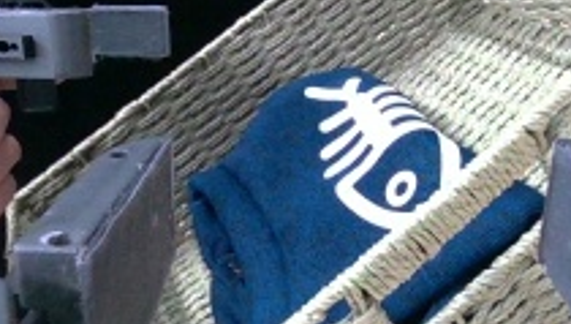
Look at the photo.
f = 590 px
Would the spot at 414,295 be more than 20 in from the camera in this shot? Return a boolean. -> False
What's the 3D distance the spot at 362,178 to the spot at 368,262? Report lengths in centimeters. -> About 13.8 cm, straight-line.
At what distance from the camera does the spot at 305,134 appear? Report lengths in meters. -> Roughly 0.390 m.
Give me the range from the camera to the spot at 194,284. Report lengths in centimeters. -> The spot at 194,284 sits about 42.3 cm away.
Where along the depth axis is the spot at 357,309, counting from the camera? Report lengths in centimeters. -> I'd say 20.5 cm.
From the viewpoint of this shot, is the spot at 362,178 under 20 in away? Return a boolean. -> True
